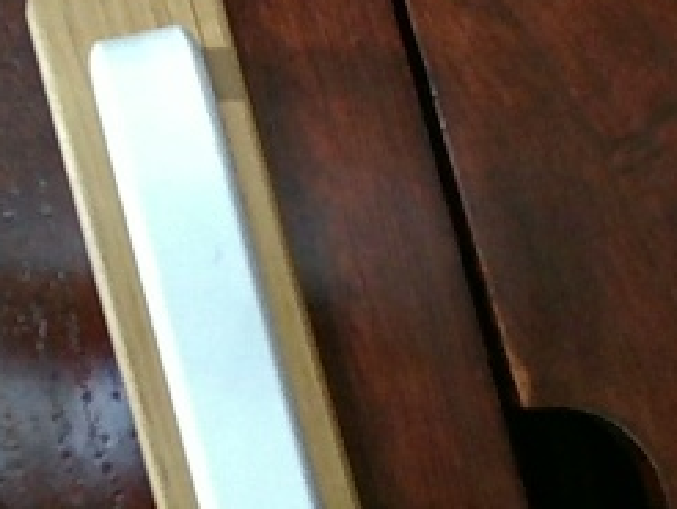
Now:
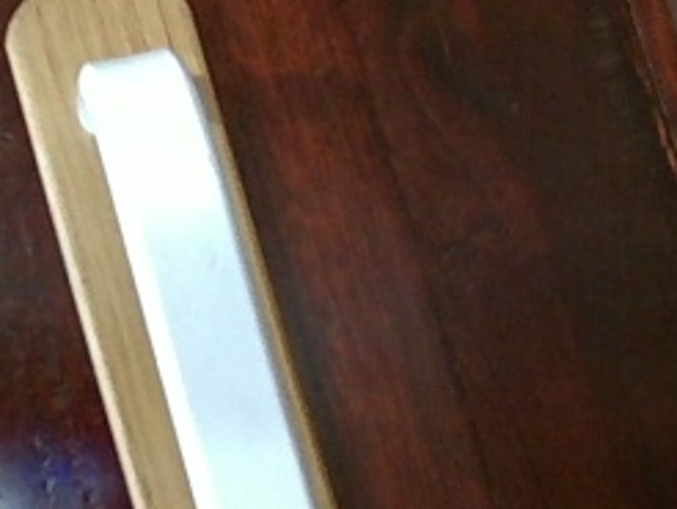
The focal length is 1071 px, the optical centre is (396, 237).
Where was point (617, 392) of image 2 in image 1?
out of view
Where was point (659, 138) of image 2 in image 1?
out of view
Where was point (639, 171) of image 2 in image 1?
out of view
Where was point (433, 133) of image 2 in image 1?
out of view
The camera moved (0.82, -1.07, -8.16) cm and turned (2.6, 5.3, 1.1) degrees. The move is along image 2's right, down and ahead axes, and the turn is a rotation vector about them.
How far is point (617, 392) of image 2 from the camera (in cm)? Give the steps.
In image 1: out of view, so can't triangulate
Estimated depth ≈ 27.5 cm
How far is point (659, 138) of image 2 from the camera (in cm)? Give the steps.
In image 1: out of view, so can't triangulate
Estimated depth ≈ 28.6 cm
